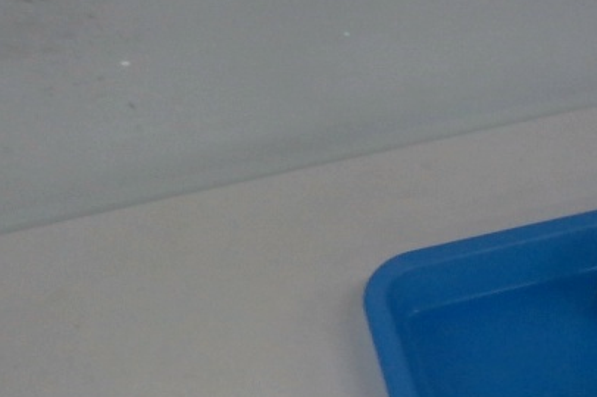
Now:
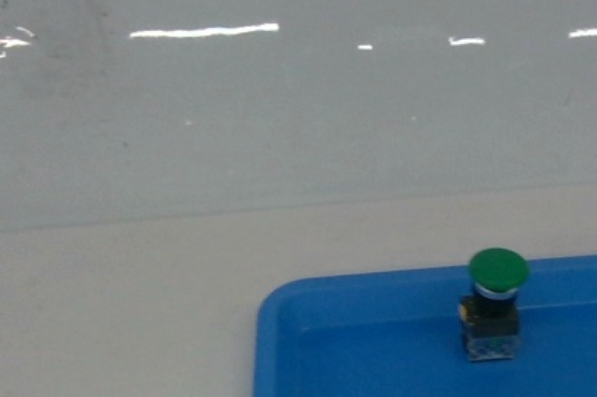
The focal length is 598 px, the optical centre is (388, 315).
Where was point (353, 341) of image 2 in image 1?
[475, 321]
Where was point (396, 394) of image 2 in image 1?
[548, 382]
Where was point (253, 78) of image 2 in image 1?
[280, 2]
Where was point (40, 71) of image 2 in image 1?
[9, 22]
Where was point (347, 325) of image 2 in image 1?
[461, 301]
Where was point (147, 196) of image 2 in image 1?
[166, 166]
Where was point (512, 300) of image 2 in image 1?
out of view
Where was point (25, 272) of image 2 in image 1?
[44, 282]
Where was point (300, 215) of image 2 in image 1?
[355, 167]
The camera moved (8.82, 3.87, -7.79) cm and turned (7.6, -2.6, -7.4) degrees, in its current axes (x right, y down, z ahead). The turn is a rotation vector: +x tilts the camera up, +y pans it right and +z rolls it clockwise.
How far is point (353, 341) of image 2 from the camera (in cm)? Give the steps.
In image 1: (475, 321)
Lens distortion: small
Corrected for the turn = (475, 321) rotated by (-7.6, 2.6, 7.4) degrees = (497, 414)
Disparity in x = 497 − 353 = 144 px
Pixels from centre = 497 − 388 = 109 px
Depth = (focal length × move right − pixels from centre × move ahead) ÷ disparity = (598 × 8.82 − 109 × (-7.79)) ÷ 144 = (5274.36 − (-849.11)) ÷ 144 = 6123.47 ÷ 144 = 42.5 cm
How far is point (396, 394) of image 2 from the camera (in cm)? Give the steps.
In image 1: (548, 382)
Lens distortion: small
Corrected for the turn = (548, 382) rotated by (-7.6, 2.6, 7.4) degrees = (566, 488)
Disparity in x = 566 − 396 = 170 px
Pixels from centre = 566 − 388 = 178 px
Depth = (focal length × move right − pixels from centre × move ahead) ÷ disparity = (598 × 8.82 − 178 × (-7.79)) ÷ 170 = (5274.36 − (-1386.62)) ÷ 170 = 6660.98 ÷ 170 = 39.2 cm
